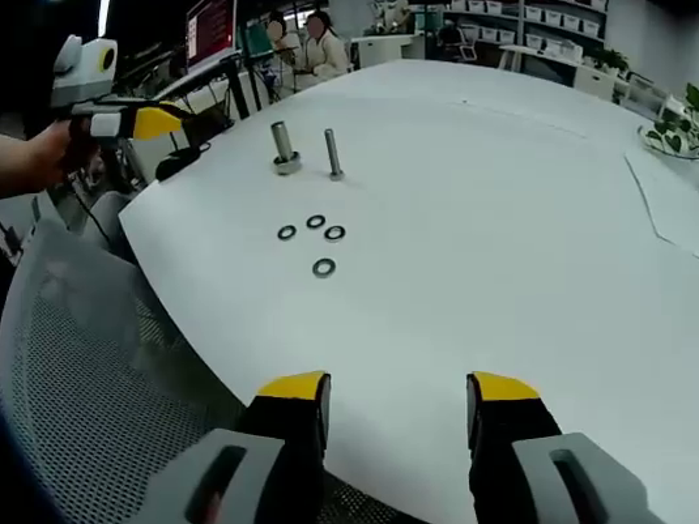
Camera-to-point (427, 395) range?
a) 408 millimeters
b) 692 millimeters
c) 142 millimeters
d) 241 millimeters
Answer: c
the depth at the slim threaded stud near (333, 153)?
a) 2395 millimeters
b) 1179 millimeters
c) 286 millimeters
d) 581 millimeters
Answer: c
farther from camera: the white tabletop near (499, 217) than point (370, 58)?
a) No
b) Yes
Answer: a
how far away is point (243, 175) from the camera in this shot
a) 366 millimeters
b) 752 millimeters
Answer: a
Range to point (471, 122)?
a) 376 millimeters
b) 542 millimeters
c) 261 millimeters
Answer: a
